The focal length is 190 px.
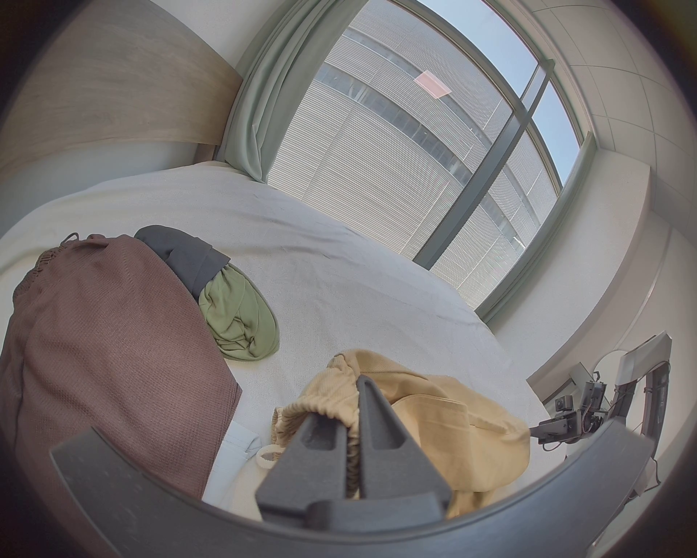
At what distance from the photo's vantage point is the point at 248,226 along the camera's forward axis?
447mm

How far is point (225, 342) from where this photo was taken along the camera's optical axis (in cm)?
19.5

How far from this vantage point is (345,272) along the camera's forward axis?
1.827 feet

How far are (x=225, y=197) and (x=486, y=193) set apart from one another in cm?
168.1

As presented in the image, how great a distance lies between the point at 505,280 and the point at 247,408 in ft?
7.190

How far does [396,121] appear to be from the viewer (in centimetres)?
94.6

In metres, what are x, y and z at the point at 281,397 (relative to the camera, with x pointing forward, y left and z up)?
(0.192, 0.078, -0.139)

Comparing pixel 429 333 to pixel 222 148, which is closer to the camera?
pixel 429 333

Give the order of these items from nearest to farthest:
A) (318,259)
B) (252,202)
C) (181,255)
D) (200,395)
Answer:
(200,395)
(181,255)
(318,259)
(252,202)

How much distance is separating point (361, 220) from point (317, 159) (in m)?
0.497

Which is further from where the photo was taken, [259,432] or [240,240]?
[240,240]

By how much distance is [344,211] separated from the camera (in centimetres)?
121.9

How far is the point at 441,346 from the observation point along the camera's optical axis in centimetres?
50.2

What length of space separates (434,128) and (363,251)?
1.040 meters

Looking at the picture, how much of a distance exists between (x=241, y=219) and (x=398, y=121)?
1135 mm

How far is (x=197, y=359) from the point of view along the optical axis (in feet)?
0.477

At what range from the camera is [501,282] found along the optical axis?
1.586 meters

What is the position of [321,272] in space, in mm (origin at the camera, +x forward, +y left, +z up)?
(475, 67, 18)

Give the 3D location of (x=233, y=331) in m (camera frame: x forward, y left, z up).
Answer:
(0.202, 0.139, -0.063)

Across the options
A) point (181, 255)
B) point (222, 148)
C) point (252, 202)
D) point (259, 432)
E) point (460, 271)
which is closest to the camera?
point (259, 432)

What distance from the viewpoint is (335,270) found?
522 millimetres

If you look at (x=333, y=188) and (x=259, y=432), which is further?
(x=333, y=188)

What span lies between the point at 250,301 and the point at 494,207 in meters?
1.807
